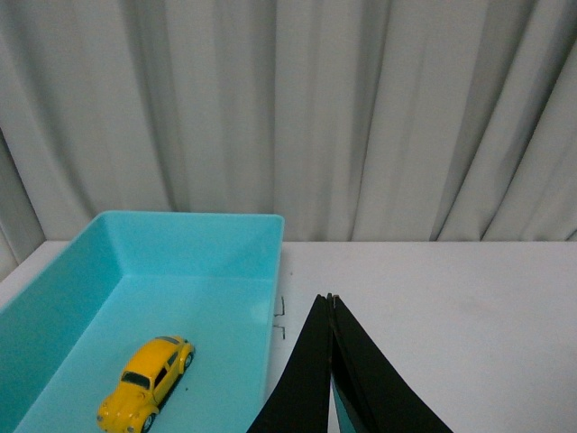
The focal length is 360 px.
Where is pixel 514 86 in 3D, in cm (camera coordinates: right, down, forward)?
(28.0, -16.8, 44.1)

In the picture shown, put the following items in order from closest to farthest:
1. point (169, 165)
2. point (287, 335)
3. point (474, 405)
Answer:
point (474, 405)
point (287, 335)
point (169, 165)

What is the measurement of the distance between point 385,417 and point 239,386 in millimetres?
338

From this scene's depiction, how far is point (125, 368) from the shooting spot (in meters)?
0.329

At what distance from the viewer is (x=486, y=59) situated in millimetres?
444

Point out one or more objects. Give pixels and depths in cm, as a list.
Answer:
- beetle [146,383]: 32.2 cm
- bin [262,271]: 50.2 cm

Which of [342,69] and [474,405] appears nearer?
[474,405]

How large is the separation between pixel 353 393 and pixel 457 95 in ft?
1.512

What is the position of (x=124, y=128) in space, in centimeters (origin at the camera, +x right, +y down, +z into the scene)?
(-21.3, -12.1, 46.7)

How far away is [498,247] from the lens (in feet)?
1.939

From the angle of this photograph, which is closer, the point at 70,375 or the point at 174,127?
the point at 70,375

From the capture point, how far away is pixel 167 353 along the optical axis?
34.8 cm

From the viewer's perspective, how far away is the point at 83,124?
0.488m

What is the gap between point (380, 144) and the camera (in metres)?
0.486

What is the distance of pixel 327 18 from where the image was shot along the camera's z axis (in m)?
0.408

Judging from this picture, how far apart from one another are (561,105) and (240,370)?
1.660ft

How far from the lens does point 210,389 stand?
14.20 inches

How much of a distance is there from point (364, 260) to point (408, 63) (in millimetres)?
281
